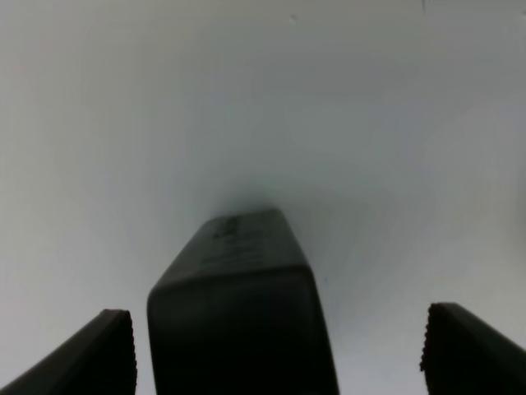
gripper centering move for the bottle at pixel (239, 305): left: 0.9 centimetres, up: 1.8 centimetres
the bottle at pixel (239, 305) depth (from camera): 10.0 centimetres
